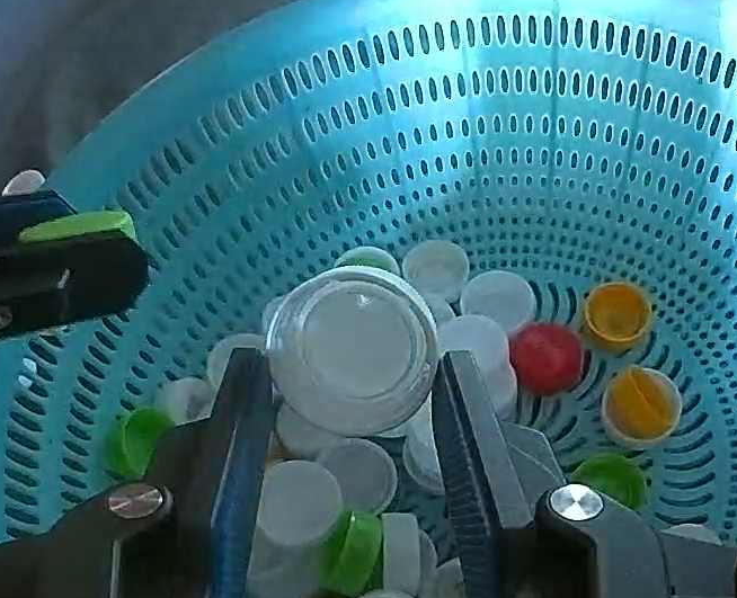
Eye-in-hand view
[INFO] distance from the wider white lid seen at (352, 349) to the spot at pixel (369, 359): 0.3 cm.
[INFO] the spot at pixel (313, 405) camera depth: 12.0 cm.
